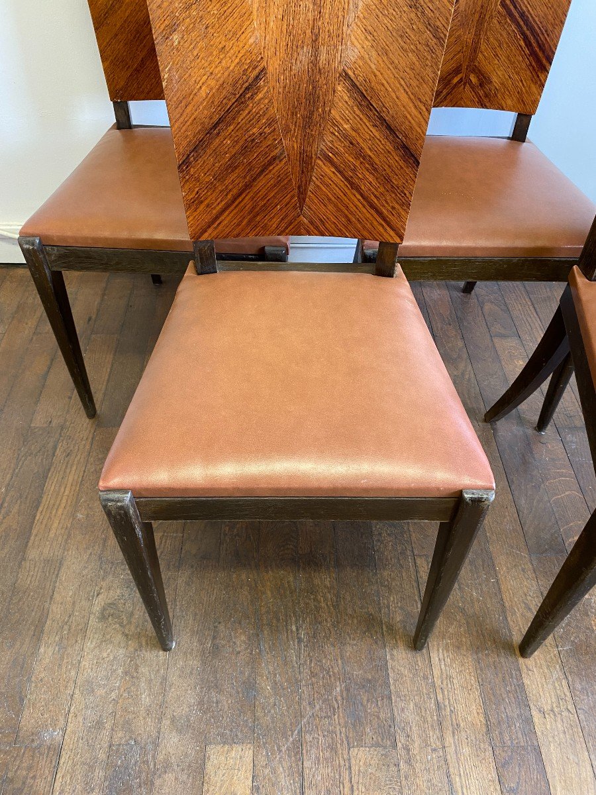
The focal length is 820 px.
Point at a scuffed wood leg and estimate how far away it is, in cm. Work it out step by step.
Pixel: (58, 317)
Edge pixels: (29, 238), (93, 416)
Size in the image = sqrt((93 - 29)^2 + (416 - 238)^2) = 189 px
True size ≈ 33.8 cm
Distance from the camera = focal length * true size / size in the image = 820 * 33.8 / 189 = 146.6 cm
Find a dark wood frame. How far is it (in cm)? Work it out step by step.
Pixel: (297, 507)
Edge pixels: (102, 504), (490, 501)
Size in the image = sqrt((490 - 102)^2 + (504 - 501)^2) = 388 px
True size ≈ 49.3 cm
Distance from the camera = focal length * true size / size in the image = 820 * 49.3 / 388 = 104.2 cm
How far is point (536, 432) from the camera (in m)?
1.63
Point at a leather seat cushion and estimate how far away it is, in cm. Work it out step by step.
Pixel: (297, 396)
Edge pixels: (138, 393), (458, 399)
Size in the image = sqrt((458 - 138)^2 + (399 - 393)^2) = 320 px
True size ≈ 41.2 cm
Distance from the camera = focal length * true size / size in the image = 820 * 41.2 / 320 = 105.6 cm
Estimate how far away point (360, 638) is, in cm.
129.0
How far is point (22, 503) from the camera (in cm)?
147.1
